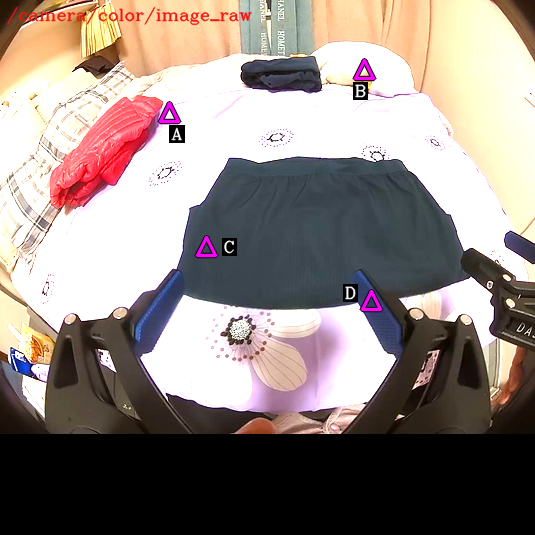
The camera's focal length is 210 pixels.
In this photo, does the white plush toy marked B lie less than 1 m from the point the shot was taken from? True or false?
True.
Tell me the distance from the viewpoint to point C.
0.339 m.
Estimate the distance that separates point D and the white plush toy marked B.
0.886 m.
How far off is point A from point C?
0.643 m.
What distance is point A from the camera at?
0.687 m.
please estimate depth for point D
0.089 m.
